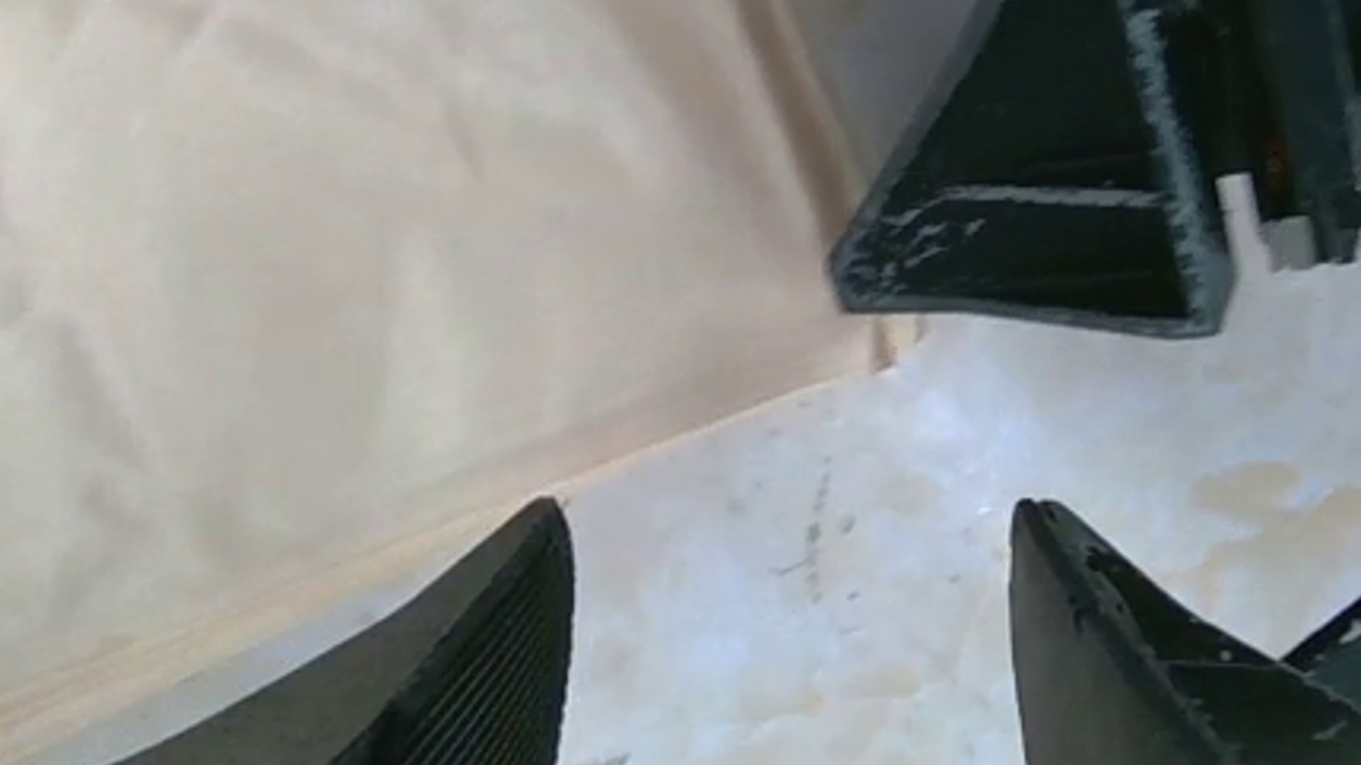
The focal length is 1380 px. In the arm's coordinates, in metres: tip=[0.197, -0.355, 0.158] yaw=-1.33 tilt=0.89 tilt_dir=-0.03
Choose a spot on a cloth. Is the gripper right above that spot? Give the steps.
Cloth: at (141, 160)
Going straight down, the gripper lands at: (581, 437)
Error right in the image ≈ -0.083 m
Error up in the image ≈ 0.054 m
Image right, in the arm's axes = (cos(yaw), sin(yaw)) = (cos(-1.33), sin(-1.33)) = (0.238, -0.971)
Image up, in the arm's axes = (-sin(yaw), cos(yaw)) = (0.971, 0.238)
Move = error right × image right + error up × image up = -0.083 × (0.238, -0.971) + 0.054 × (0.971, 0.238) = (0.033, 0.093) m
New position = tip + move = (0.197, -0.355) + (0.033, 0.093) = (0.230, -0.262) m
Distance to move = √(0.033² + 0.093²) = 0.099 m
Lined up (within 0.02 m)? 0.099 ≥ 0.02, so no
